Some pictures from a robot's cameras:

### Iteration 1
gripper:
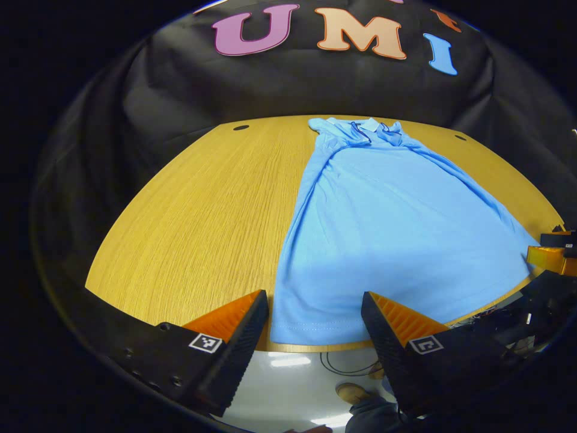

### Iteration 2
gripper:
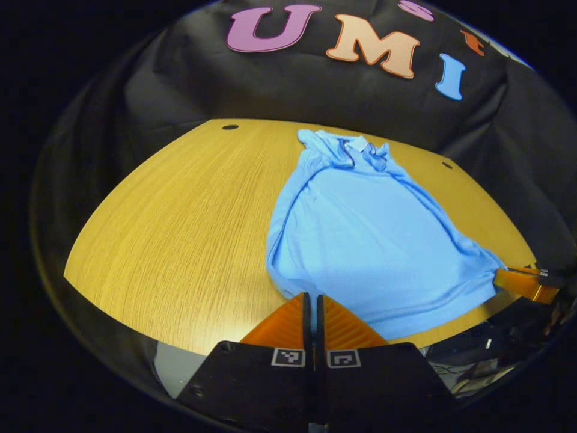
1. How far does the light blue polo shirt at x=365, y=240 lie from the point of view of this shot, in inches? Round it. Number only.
9
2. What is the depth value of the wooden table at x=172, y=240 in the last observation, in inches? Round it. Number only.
8
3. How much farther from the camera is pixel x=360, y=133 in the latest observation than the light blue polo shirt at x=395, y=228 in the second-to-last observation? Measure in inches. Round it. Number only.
18
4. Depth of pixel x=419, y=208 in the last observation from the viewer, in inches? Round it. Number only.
11
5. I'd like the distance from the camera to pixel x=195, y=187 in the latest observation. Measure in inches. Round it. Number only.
11
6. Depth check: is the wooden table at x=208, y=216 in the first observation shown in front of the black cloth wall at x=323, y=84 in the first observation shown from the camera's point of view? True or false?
True
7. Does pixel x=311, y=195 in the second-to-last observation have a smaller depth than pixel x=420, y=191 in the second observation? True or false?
True
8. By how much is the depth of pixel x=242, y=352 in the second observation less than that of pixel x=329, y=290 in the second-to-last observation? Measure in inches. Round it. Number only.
3
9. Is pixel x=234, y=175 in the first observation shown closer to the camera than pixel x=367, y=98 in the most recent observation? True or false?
True
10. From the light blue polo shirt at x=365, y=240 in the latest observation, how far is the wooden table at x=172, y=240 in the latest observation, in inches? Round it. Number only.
10
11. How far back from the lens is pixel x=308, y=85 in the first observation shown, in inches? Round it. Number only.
21
